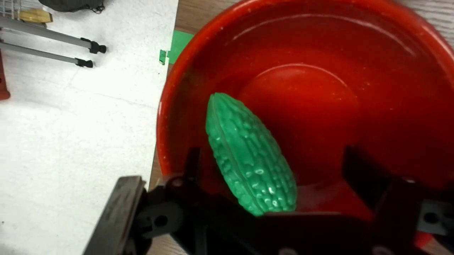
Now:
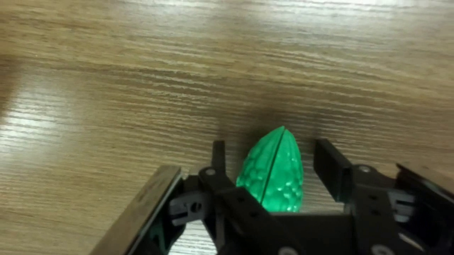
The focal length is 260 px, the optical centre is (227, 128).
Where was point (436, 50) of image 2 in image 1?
out of view
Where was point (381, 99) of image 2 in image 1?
out of view
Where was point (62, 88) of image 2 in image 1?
out of view
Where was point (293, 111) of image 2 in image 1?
out of view
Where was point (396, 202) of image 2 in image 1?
on the gripper
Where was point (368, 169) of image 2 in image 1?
on the gripper
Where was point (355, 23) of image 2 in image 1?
out of view
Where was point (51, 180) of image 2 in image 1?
out of view
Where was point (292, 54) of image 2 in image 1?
out of view
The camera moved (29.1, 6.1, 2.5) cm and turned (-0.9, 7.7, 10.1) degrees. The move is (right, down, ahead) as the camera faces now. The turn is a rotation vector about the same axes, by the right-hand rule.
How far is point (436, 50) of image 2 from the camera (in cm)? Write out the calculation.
Match in image 1: out of view, so can't triangulate
Depth by eye ≈ 15.1 cm
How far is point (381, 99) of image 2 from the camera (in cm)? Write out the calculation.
Match in image 1: out of view, so can't triangulate
Depth by eye ≈ 16.1 cm
